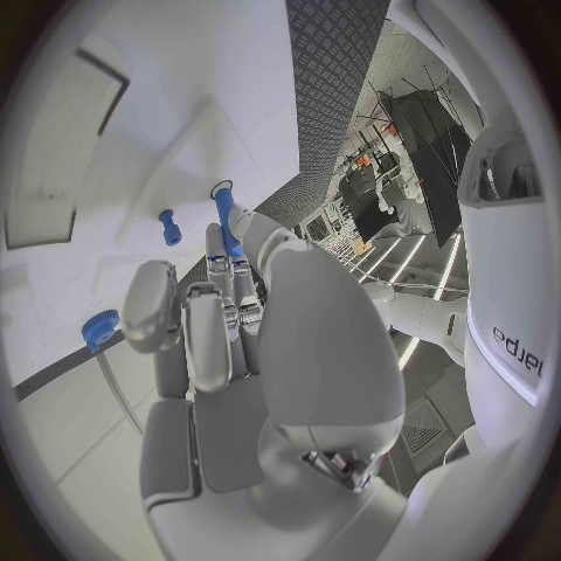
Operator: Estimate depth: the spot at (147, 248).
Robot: approximately 11.8 centimetres
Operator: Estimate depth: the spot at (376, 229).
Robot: approximately 286.7 centimetres
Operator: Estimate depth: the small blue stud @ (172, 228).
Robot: approximately 10.1 centimetres
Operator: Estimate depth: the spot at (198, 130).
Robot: approximately 6.7 centimetres
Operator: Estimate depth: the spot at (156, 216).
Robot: approximately 9.6 centimetres
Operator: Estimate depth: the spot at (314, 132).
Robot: approximately 14.1 centimetres
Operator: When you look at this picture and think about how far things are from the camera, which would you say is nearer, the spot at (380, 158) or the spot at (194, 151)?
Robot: the spot at (194, 151)
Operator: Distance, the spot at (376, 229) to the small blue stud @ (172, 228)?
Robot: approximately 364.6 centimetres
